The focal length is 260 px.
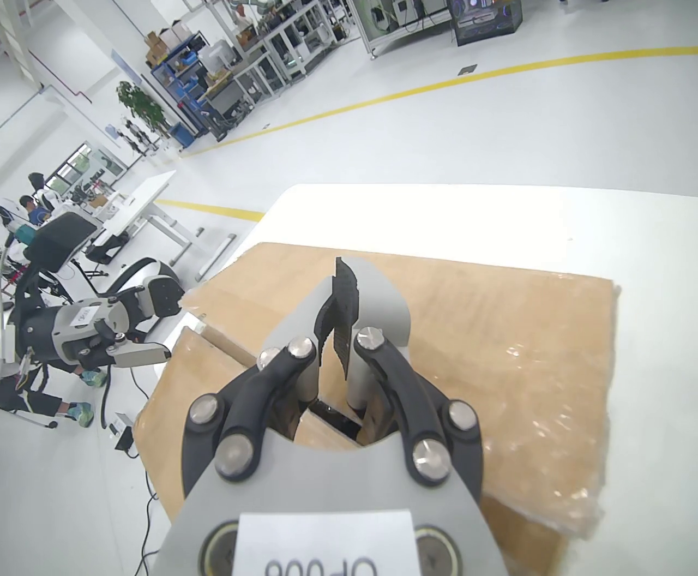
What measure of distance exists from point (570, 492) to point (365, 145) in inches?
88.22

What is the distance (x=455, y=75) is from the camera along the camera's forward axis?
1982 mm

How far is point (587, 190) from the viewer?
31.1cm

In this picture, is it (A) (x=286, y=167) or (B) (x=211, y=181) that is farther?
(B) (x=211, y=181)

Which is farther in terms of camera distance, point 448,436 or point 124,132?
point 124,132

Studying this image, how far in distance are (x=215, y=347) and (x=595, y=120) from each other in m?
1.822

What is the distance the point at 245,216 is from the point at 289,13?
390.3 centimetres

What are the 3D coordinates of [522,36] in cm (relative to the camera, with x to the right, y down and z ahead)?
(144.6, -188.9, 185.0)

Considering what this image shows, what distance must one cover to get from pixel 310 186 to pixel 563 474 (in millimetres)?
710

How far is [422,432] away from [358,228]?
458 millimetres

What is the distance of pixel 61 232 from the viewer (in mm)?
233

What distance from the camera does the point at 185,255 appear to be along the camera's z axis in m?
2.419

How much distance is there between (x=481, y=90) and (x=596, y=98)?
2.350 feet

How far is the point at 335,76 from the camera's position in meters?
3.466

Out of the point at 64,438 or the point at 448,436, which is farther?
the point at 64,438

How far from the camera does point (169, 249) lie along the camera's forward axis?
2.569 m

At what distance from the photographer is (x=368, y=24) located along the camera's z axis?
2867mm

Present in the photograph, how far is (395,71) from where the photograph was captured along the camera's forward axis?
2.589m

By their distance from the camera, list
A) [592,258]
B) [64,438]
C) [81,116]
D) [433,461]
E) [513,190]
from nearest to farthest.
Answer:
[433,461], [592,258], [513,190], [64,438], [81,116]

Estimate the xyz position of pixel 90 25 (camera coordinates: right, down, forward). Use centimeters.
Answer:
(-382.2, -386.2, 345.6)

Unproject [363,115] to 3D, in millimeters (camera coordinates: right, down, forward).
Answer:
(217, -1459, 2333)

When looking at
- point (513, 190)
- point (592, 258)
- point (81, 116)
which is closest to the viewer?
point (592, 258)

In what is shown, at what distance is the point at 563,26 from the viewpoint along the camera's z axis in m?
1.688
